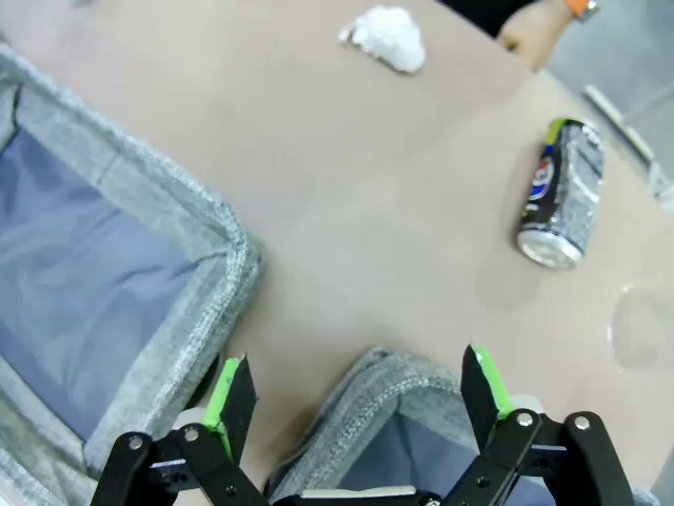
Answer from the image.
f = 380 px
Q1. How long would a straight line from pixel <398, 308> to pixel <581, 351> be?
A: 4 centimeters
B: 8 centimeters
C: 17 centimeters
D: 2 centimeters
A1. C

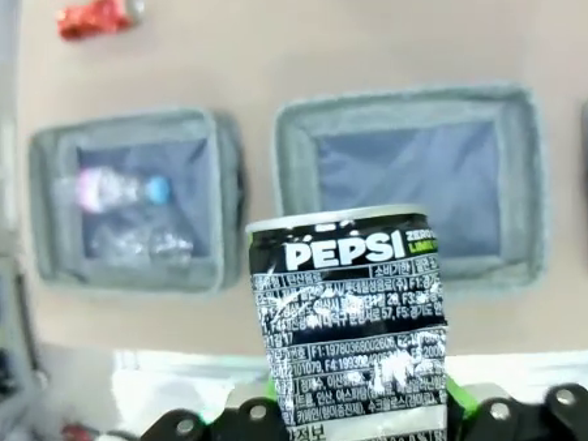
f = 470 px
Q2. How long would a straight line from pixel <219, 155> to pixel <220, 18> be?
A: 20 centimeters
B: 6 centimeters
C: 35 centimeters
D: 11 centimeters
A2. A

